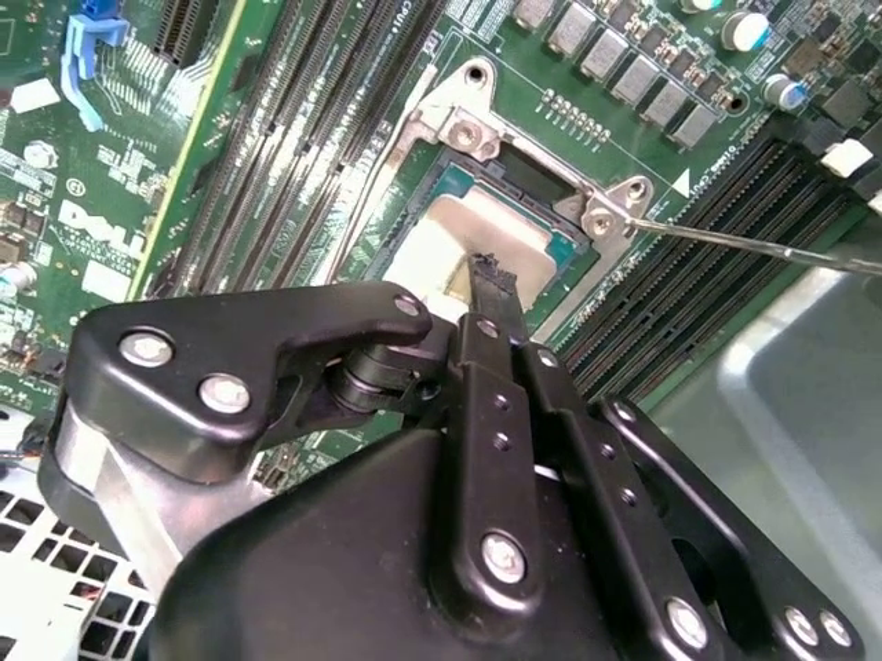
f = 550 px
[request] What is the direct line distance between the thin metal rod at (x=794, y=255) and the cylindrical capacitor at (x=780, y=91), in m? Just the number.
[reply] 0.054
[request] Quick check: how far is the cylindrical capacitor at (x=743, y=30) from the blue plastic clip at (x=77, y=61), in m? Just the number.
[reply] 0.159
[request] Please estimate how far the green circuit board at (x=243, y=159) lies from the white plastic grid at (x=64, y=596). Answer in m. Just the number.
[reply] 0.202
